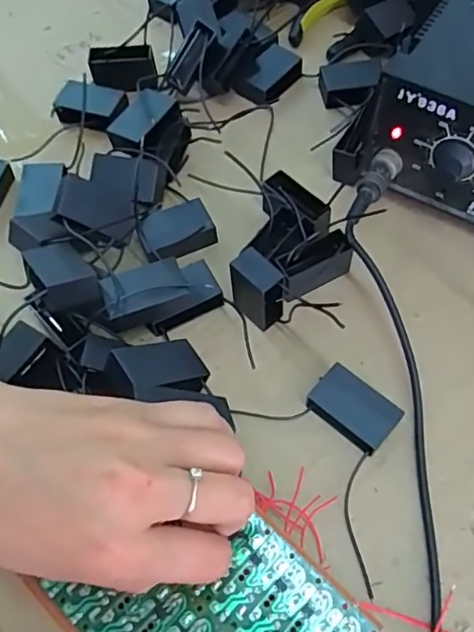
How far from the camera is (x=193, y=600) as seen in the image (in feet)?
0.817

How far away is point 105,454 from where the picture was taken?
20.1 cm

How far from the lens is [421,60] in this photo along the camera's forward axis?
33.3cm

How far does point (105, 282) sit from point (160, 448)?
0.478ft

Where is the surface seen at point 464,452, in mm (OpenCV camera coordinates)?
(130, 78, 308)

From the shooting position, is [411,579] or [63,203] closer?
[411,579]

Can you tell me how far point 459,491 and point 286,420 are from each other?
10.3 centimetres

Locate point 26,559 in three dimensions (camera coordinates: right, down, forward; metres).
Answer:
(-0.073, 0.084, 0.194)

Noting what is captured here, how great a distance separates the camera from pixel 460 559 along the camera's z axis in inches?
11.07

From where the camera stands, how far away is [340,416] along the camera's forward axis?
311 mm

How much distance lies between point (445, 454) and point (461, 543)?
1.89 inches

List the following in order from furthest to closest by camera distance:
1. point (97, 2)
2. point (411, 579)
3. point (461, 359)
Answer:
point (97, 2), point (461, 359), point (411, 579)

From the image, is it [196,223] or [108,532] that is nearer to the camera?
[108,532]

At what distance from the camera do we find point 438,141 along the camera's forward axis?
0.344 meters

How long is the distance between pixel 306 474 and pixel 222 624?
0.092 meters

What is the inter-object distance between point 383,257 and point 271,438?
0.141 metres

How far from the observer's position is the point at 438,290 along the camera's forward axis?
361 mm

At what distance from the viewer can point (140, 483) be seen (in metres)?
0.198

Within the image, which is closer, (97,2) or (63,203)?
(63,203)

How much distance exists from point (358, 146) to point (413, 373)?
0.159 meters

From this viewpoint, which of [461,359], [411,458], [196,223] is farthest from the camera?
[196,223]

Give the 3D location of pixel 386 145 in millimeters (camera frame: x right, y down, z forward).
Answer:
(97, -110, 364)

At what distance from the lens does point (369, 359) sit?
0.341 metres
